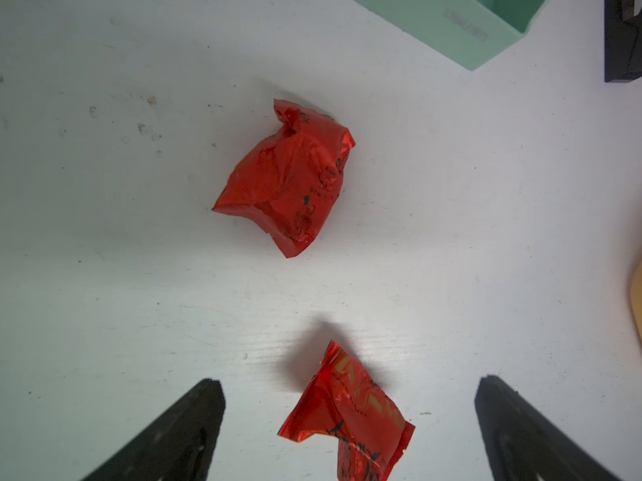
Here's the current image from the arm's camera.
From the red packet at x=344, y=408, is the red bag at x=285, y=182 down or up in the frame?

up

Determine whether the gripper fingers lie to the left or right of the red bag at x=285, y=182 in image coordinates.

right

